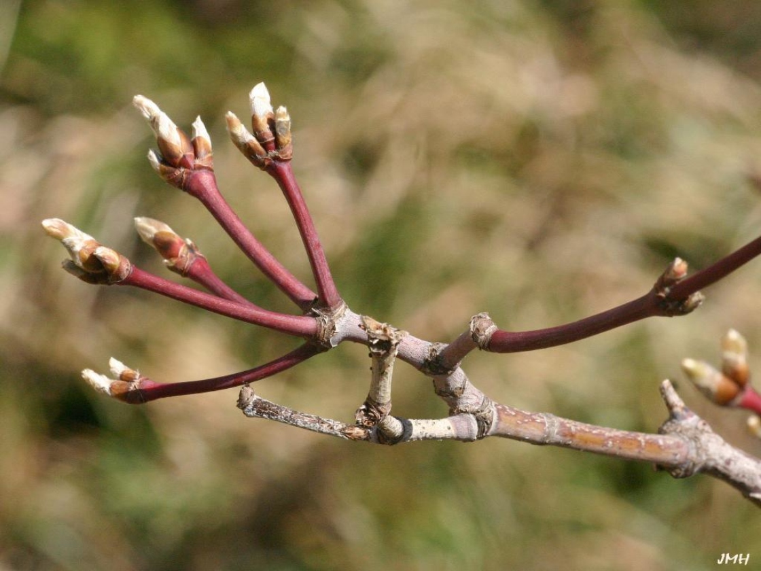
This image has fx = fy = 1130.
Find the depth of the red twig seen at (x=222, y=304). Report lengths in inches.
Around 6.6 in.
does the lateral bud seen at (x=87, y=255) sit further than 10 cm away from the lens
Yes.
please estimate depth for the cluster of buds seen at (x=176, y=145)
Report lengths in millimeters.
Around 183 mm.
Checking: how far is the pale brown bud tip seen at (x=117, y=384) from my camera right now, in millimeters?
Around 182 mm.
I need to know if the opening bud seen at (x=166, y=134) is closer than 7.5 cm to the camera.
No.
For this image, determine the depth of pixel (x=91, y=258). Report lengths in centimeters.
Around 17.3 cm.
